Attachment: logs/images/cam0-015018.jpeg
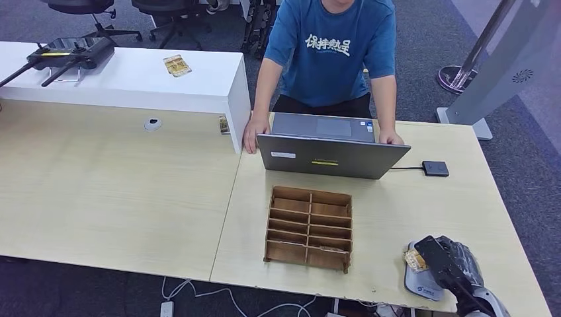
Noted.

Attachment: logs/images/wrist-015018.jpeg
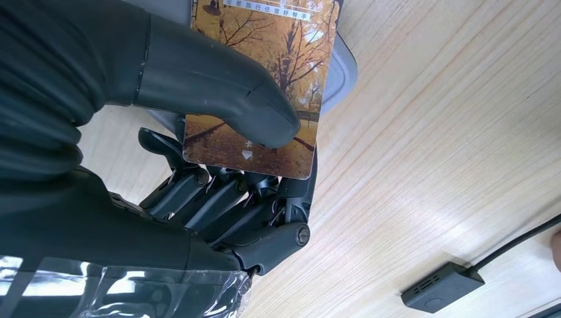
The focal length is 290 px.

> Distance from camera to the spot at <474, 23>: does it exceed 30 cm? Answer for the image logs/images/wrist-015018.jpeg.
no
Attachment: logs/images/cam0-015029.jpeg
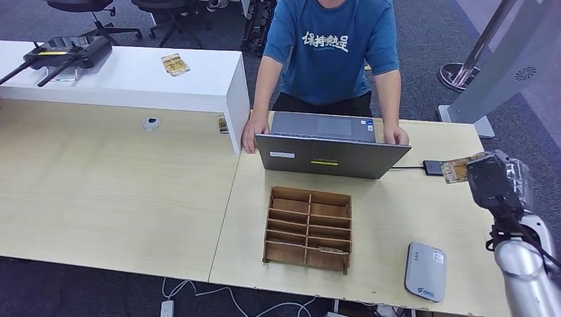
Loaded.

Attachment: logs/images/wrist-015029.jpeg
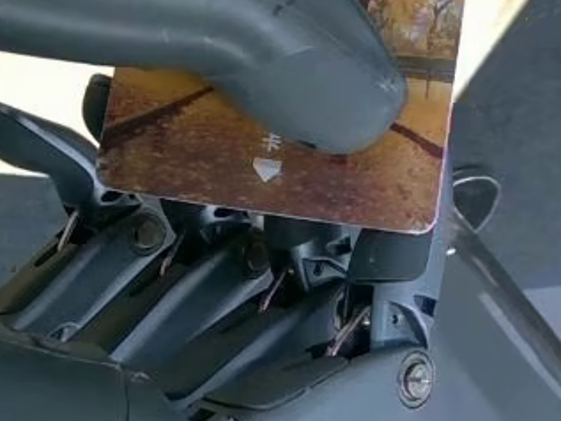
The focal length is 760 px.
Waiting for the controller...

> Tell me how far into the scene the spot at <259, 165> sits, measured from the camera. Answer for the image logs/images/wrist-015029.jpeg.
12.4 cm
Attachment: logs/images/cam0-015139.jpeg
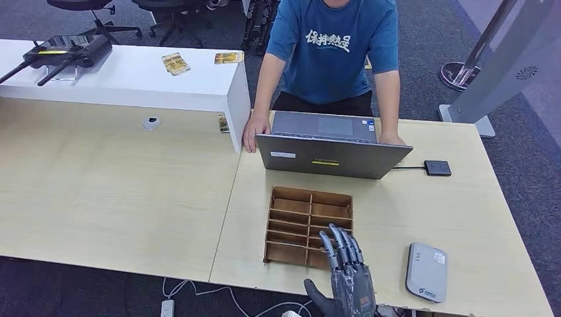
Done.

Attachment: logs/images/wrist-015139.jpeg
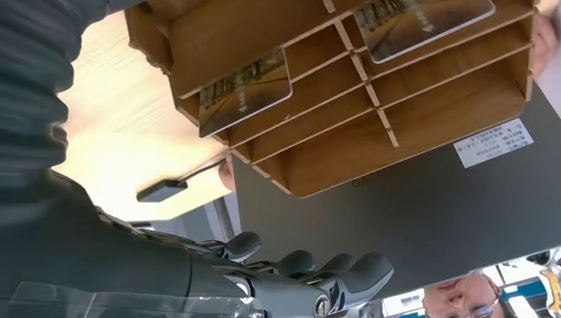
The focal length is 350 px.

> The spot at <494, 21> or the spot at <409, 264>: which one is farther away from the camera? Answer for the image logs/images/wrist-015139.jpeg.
the spot at <409, 264>
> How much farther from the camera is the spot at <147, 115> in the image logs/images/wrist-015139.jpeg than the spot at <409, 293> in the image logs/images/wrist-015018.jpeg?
15.3 cm
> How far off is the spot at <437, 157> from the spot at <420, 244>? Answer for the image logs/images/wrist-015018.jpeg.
7.7 cm
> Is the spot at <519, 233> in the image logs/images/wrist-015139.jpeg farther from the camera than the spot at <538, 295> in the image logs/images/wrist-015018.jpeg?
yes
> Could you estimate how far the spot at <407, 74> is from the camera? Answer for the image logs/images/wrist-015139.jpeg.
24.2 cm
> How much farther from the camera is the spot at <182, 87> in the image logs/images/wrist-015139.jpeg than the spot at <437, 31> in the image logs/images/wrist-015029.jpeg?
9.7 cm
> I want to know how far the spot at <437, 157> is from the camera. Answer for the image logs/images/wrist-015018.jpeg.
16.3 cm
